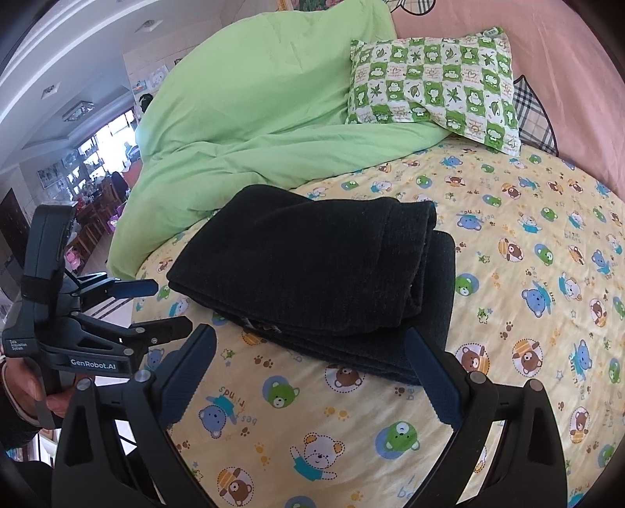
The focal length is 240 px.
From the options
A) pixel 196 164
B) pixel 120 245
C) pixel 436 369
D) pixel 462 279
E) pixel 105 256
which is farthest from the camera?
pixel 105 256

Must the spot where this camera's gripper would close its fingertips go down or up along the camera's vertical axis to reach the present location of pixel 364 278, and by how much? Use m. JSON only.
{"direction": "up", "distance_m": 0.024}

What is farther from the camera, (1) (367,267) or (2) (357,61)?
(2) (357,61)

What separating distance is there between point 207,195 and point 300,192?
0.15 metres

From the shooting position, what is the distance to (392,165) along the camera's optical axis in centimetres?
35.6

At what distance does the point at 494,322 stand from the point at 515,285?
0.05 meters

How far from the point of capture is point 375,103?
1.167ft

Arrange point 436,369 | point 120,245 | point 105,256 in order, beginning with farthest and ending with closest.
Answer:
point 105,256, point 120,245, point 436,369

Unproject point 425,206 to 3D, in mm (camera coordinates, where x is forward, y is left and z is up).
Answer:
(157, -82, 38)

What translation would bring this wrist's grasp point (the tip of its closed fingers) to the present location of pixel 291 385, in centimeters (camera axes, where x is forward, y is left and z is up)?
(2.6, 1.5, -5.4)

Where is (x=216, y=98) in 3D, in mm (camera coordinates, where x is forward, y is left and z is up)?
(416, 207, 354)

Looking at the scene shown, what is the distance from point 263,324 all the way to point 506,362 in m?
0.19

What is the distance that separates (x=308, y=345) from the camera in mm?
160

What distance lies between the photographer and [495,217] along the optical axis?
0.21 metres

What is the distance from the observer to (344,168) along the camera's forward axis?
369mm

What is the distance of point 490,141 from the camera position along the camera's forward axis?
11.05 inches

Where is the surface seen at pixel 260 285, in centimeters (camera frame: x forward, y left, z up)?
(16.8, 3.6, -1.9)

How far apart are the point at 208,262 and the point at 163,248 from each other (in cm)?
21.1

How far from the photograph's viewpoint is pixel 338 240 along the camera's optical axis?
16.5 cm

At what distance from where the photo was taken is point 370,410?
13.1 centimetres

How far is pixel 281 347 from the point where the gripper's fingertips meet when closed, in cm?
6.6

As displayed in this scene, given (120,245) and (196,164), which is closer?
(120,245)

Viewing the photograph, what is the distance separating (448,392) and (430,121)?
43.3 cm

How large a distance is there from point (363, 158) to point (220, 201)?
0.789 ft

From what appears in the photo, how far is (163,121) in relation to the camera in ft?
1.42

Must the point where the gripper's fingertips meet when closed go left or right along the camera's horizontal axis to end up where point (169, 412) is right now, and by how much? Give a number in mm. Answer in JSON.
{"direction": "left", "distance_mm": 49}

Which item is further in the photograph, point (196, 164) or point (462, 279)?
point (196, 164)
